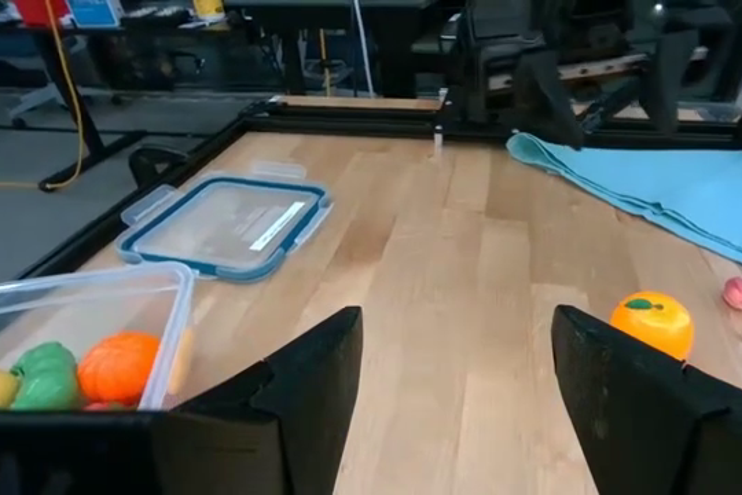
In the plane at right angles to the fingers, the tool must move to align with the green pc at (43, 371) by 24.2 centimeters to the left and 10.8 centimeters down.
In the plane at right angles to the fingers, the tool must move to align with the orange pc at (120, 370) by 20.3 centimeters to the left and 11.5 centimeters down.
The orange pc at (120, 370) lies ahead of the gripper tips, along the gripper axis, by 14.6 centimeters.
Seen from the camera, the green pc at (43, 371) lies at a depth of 27.3 centimeters.
